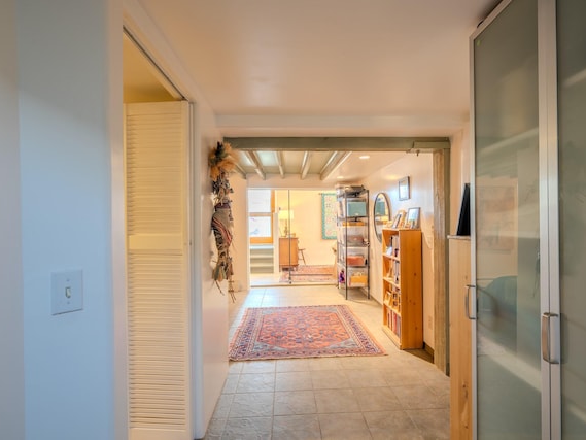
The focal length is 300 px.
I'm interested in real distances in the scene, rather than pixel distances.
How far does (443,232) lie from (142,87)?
8.83 ft

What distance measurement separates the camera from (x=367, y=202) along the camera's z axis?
547 cm

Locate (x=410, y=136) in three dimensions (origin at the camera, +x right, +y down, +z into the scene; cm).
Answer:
(107, -76, 272)

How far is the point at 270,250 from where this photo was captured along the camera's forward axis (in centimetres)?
879

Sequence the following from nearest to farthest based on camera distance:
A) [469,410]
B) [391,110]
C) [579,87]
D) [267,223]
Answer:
[579,87] → [469,410] → [391,110] → [267,223]

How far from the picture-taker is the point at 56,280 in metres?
0.90

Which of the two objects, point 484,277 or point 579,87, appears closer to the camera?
point 579,87

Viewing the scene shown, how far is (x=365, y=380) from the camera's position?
104 inches

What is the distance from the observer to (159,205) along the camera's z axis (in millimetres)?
1936

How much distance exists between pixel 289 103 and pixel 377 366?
2500 mm

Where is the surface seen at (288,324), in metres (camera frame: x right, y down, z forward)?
(-0.05, 1.40, 4.07)

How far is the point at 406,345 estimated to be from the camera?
3.24 m

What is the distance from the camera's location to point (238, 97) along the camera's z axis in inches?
82.9

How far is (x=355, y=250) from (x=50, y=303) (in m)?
5.06

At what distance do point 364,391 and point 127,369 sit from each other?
2.05 metres

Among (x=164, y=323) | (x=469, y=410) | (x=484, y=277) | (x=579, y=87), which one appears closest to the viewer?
(x=579, y=87)

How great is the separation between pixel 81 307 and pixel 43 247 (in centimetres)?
20

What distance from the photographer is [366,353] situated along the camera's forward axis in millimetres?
3143

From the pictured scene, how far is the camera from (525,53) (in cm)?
104

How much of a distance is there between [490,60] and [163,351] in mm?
2329

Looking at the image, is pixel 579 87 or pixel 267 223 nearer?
pixel 579 87

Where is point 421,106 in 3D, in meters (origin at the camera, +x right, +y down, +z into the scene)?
(0.99, -0.87, 2.29)

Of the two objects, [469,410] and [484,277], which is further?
[469,410]
